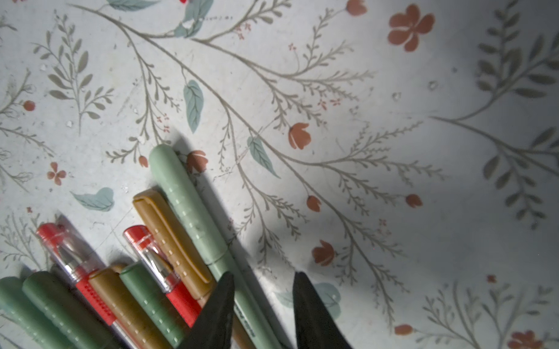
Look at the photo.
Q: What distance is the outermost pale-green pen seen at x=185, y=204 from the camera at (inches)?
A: Roughly 4 inches.
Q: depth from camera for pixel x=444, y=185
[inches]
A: Roughly 4 inches.
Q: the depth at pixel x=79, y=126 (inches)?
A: Roughly 4 inches.
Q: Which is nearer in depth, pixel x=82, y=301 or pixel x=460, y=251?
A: Pixel x=460, y=251.
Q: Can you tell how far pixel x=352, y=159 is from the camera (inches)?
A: Roughly 4 inches.
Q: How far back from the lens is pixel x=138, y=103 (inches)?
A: Roughly 4 inches.
